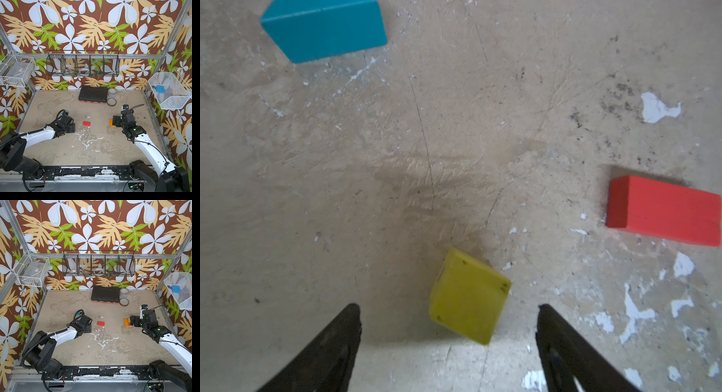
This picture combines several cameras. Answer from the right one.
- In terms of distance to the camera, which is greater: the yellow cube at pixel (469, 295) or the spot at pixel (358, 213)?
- the spot at pixel (358, 213)
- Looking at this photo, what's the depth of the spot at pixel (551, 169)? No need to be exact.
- approximately 14 centimetres
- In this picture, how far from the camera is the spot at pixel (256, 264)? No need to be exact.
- approximately 11 centimetres
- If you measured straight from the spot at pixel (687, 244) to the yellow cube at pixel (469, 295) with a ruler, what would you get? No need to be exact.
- approximately 15 centimetres
